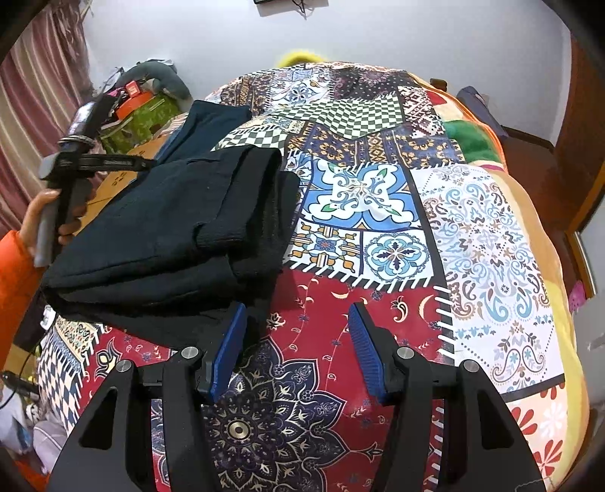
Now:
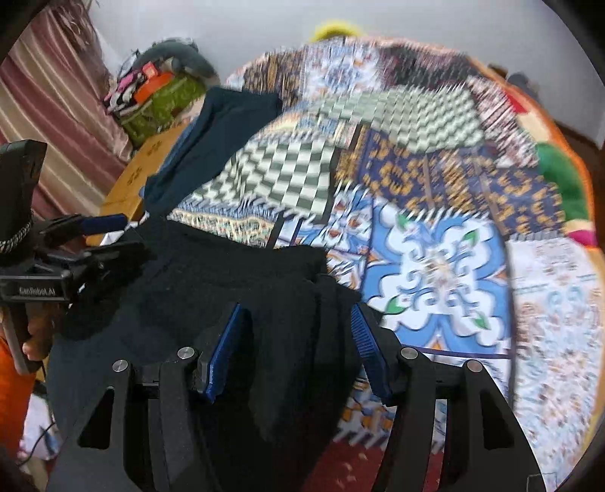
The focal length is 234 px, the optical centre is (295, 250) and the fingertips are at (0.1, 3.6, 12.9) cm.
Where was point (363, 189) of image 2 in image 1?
[305, 153]
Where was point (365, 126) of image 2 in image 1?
[312, 121]
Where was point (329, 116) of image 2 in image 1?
[286, 116]
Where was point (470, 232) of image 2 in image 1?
[383, 170]
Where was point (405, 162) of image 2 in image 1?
[341, 143]
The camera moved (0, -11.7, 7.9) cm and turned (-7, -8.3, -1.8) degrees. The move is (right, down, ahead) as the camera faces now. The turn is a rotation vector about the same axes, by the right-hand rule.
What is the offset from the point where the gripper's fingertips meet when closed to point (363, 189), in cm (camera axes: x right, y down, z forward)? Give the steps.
Same point in image 1: (305, 153)
Lens distortion: too large to triangulate
Depth ≈ 21.0 cm
Right of the camera ≈ 6.4 cm
Down from the camera ≈ -5.8 cm
From the fingertips = (right, down, depth) - fingertips = (6.4, -5.8, 21.0) - (0.1, 3.6, 12.9) = (6.3, -9.4, 8.1) cm
Between the fingers? no
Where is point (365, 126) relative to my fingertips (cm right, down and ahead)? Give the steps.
Same point in image 1: (312, 121)
Lens distortion: too large to triangulate
Depth ≈ 26.1 cm
Right of the camera ≈ 9.0 cm
Down from the camera ≈ -16.0 cm
From the fingertips = (right, down, depth) - fingertips = (9.0, -16.0, 26.1) - (0.1, 3.6, 12.9) = (8.9, -19.6, 13.2) cm
Between the fingers? no
